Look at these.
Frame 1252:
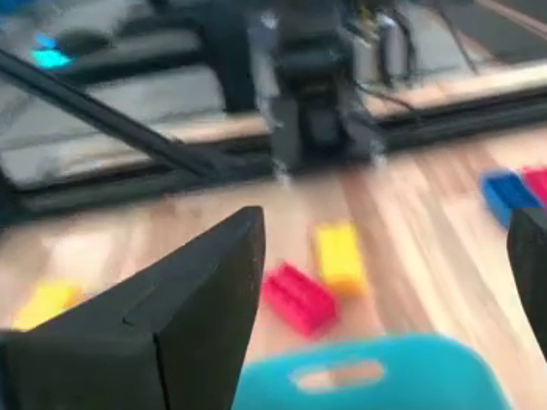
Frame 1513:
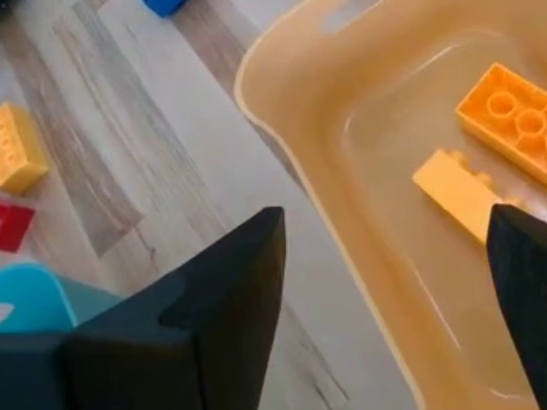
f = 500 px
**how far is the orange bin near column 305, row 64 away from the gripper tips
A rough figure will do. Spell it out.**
Fifteen centimetres.

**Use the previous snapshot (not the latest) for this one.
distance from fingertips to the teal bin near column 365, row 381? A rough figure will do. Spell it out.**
Nineteen centimetres.

